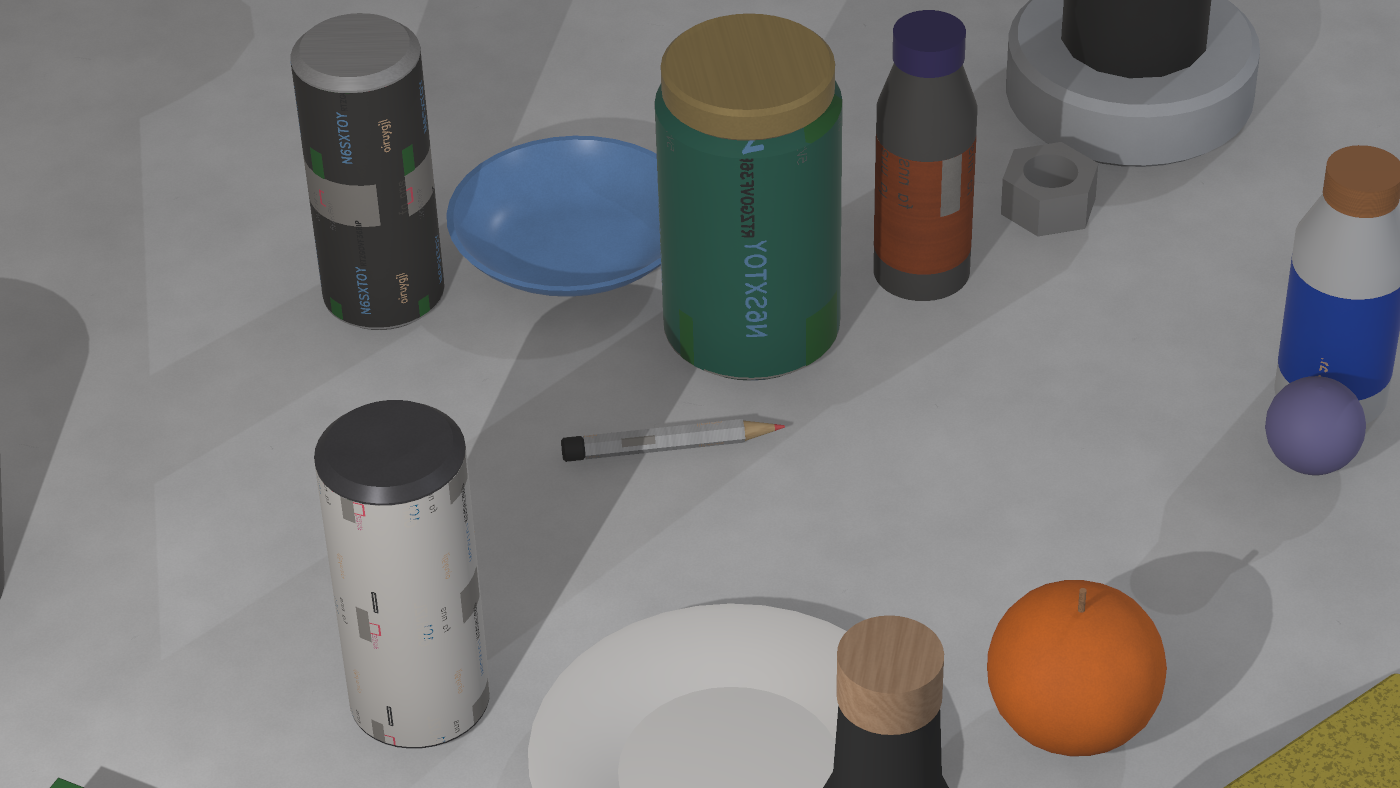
The distance from the camera to the ball seen at (1315, 425) is 122cm.
Along the camera's viewing axis, the bottle seen at (925, 161) is 128cm out.
The estimated distance from the ball seen at (1315, 425) to the nut seen at (1049, 189) is 19cm.
Measured in 3D, the distance from the bottle seen at (925, 161) to the pencil seen at (663, 439) is 16cm.
Of the two, the nut seen at (1049, 189) and point (1322, 680), the farther is the nut seen at (1049, 189).
Point (949, 500) is at a depth of 124cm.
The segment joining point (723, 444) and point (357, 266) has a length of 17cm.
In terms of distance to the camera, between the pencil seen at (663, 439) and point (344, 419) the larger belongs to the pencil seen at (663, 439).
